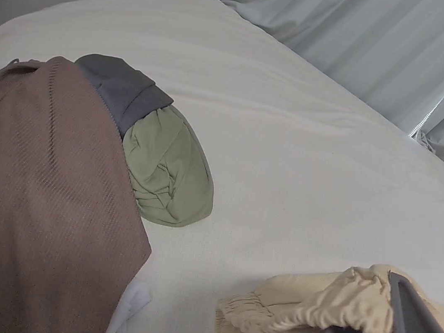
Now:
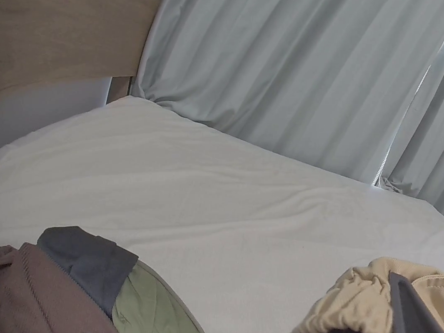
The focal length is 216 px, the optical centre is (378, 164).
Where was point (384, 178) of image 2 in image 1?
[422, 133]
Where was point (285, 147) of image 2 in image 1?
[335, 71]
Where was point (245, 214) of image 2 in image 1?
[286, 108]
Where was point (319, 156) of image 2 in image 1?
[366, 90]
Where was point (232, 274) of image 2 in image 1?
[259, 148]
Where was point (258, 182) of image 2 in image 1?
[304, 90]
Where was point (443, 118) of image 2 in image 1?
out of view
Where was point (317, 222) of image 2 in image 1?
[351, 140]
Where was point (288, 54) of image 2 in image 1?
out of view
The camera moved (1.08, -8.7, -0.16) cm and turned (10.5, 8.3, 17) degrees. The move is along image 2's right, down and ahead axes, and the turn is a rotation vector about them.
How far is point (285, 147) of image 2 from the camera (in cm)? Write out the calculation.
Match in image 1: (335, 71)
Lens distortion: too large to triangulate
Depth by eye ≈ 108.4 cm
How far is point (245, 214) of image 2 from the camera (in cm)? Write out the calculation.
Match in image 1: (286, 108)
Lens distortion: too large to triangulate
Depth by eye ≈ 45.9 cm
